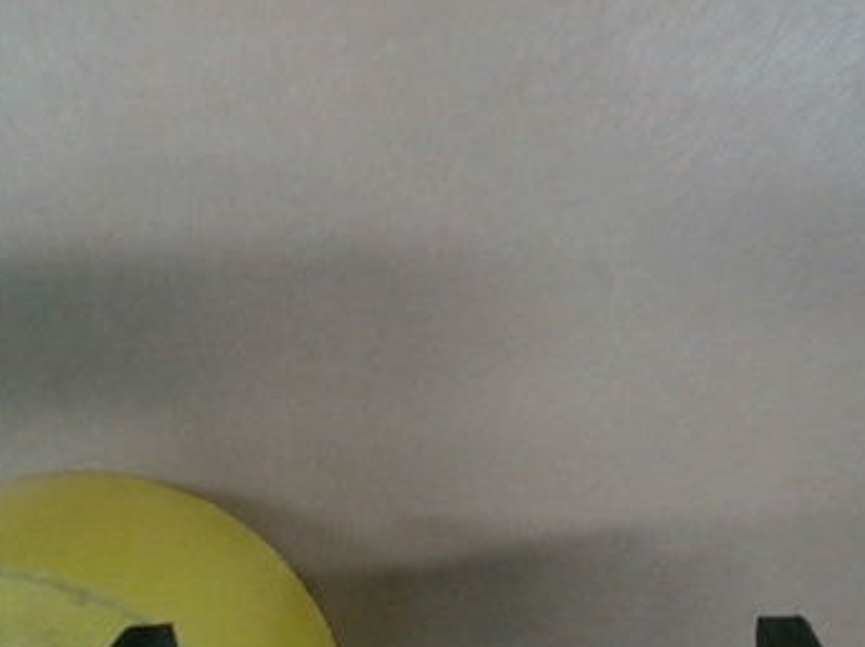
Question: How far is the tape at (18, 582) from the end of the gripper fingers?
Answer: The gap is 7.5cm.

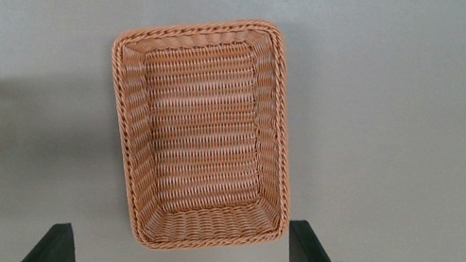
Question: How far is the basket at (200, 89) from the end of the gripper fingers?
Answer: The gap is 42.8cm.

